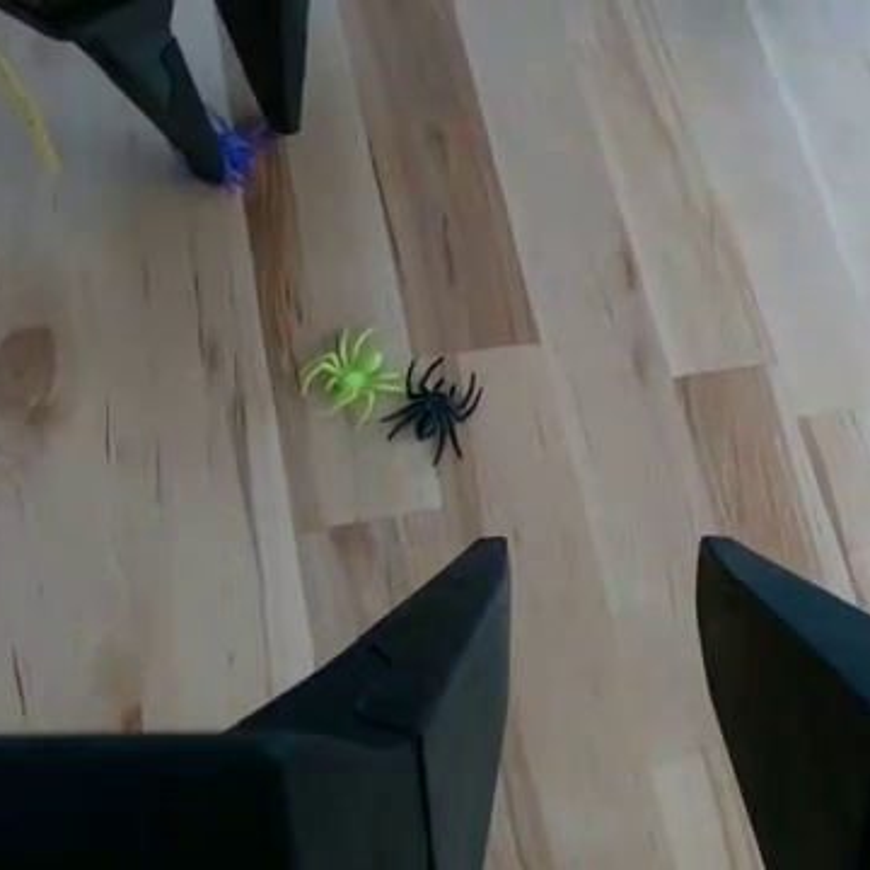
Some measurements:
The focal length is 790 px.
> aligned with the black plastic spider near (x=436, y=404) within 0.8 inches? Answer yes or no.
no
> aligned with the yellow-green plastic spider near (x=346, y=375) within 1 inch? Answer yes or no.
no
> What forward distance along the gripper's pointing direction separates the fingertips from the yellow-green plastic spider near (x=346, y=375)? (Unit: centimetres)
13.9 centimetres
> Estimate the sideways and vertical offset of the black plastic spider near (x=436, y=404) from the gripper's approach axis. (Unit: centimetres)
left: 4.5 centimetres, down: 2.3 centimetres
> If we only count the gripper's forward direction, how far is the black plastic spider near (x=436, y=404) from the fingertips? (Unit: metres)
0.141 metres
